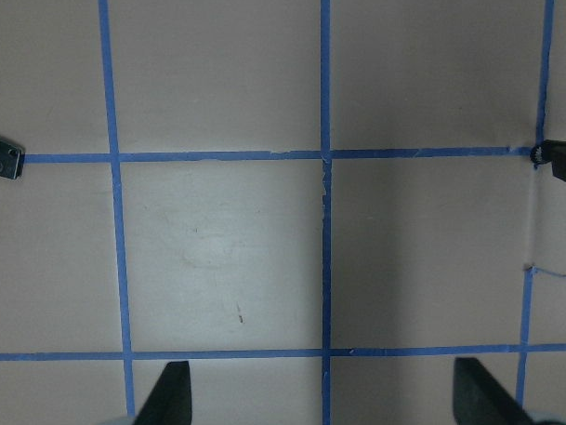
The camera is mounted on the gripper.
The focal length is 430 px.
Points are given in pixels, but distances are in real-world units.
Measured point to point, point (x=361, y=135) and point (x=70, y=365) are 44.5 cm apart.
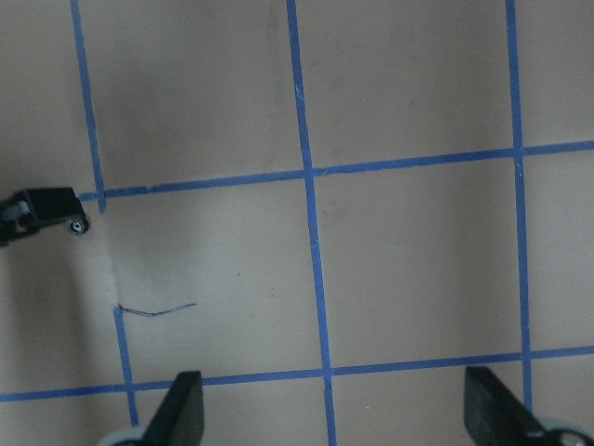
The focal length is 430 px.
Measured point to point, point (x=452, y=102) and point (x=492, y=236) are 15.9 cm apart.
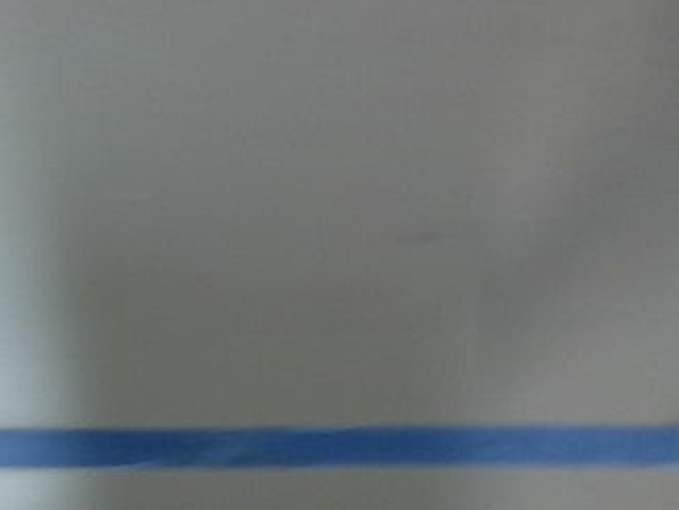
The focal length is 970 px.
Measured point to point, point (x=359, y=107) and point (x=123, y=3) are 5.3 cm apart.
